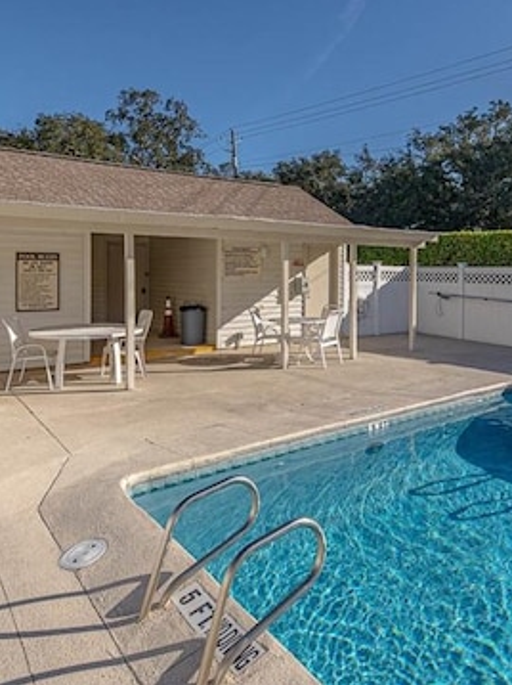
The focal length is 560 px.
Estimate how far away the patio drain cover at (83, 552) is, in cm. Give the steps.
Opposite edges: (59, 565), (107, 544)
Actual size ≈ 30.3 cm
Size in the image = sqrt((107 - 59)^2 + (565 - 544)^2) = 52 px
Depth = focal length * actual size / size in the image = 560 * 30.3 / 52 = 326.3 cm
